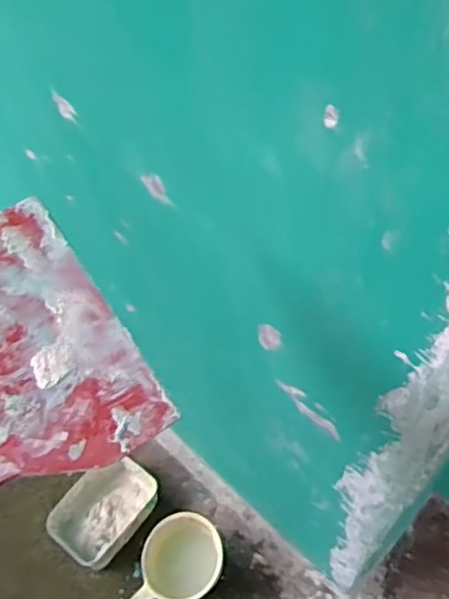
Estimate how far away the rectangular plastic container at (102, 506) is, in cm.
129.8
